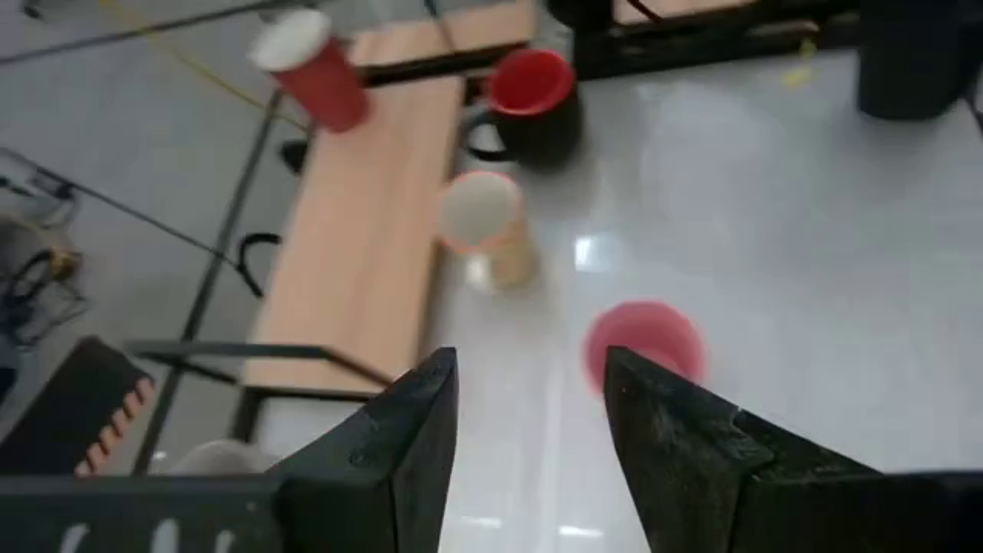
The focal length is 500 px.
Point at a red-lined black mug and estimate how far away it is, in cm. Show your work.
Location: (533, 114)
Edges: (517, 161), (536, 49)
Size in the image = sqrt((536 - 517)^2 + (161 - 49)^2) = 114 px
Real size: about 11.5 cm
Depth = focal length * real size / size in the image = 500 * 11.5 / 114 = 50.4 cm
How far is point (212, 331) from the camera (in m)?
1.746
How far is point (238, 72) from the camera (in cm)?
234.2
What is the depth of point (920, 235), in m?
0.433
